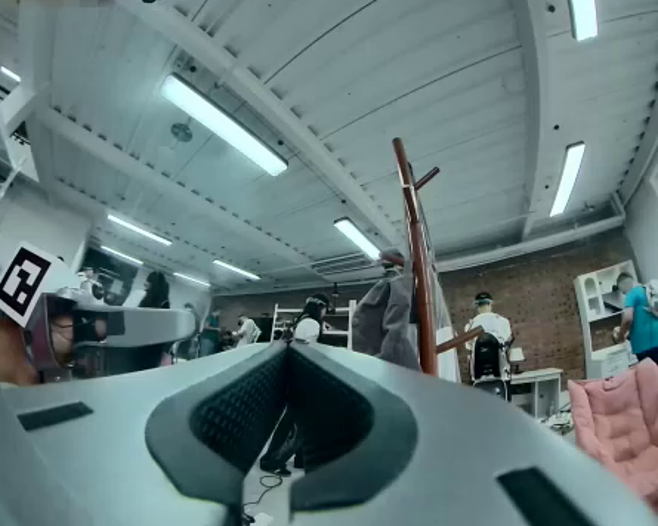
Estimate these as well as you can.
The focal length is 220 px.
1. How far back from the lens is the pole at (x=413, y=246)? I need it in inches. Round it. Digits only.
19
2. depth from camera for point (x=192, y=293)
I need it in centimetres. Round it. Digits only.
451
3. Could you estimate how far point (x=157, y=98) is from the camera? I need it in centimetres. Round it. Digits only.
125
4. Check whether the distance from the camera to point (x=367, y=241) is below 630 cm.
Yes
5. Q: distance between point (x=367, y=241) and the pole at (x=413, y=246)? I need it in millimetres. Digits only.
2536
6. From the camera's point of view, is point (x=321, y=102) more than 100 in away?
No
